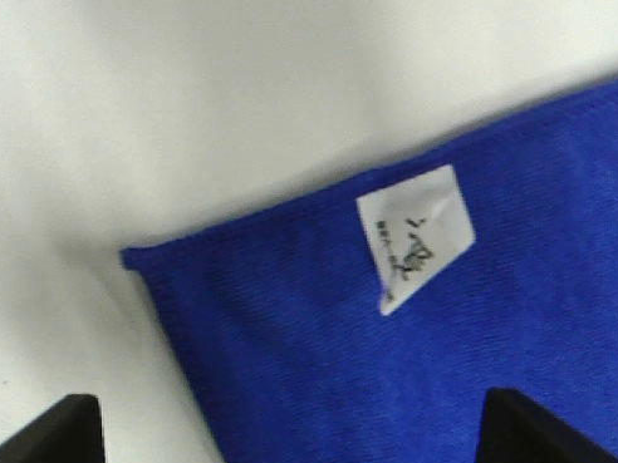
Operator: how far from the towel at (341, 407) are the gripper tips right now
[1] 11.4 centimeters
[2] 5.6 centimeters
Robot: 2
